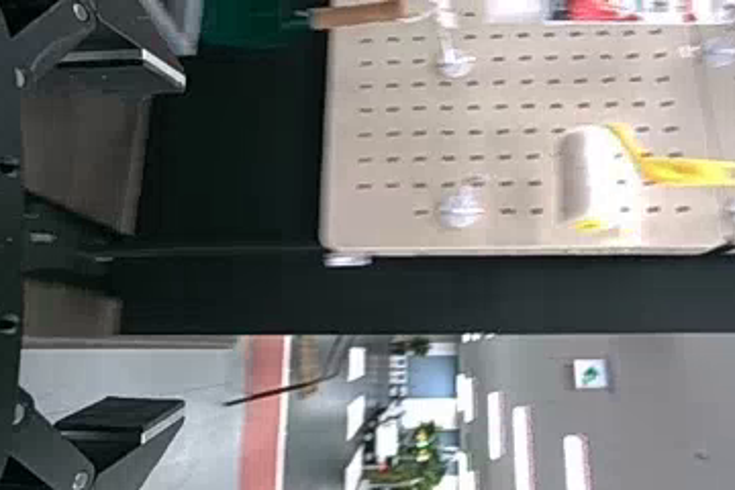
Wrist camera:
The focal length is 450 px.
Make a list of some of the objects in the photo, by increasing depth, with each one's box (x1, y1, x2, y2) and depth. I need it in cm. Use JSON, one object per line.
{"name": "beige pegboard", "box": [321, 4, 731, 255], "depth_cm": 47.0}
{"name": "ceiling light", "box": [564, 435, 592, 490], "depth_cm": 365.3}
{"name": "green exit sign", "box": [574, 359, 610, 390], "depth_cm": 376.1}
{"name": "ceiling light", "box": [512, 406, 535, 490], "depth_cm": 385.2}
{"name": "ceiling light", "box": [347, 347, 365, 382], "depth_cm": 392.5}
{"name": "ceiling light", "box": [488, 392, 504, 459], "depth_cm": 408.8}
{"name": "ceiling light", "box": [347, 396, 365, 441], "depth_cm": 431.4}
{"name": "green plant", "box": [365, 423, 447, 490], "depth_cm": 440.5}
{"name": "ceiling light", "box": [455, 374, 474, 423], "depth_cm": 441.1}

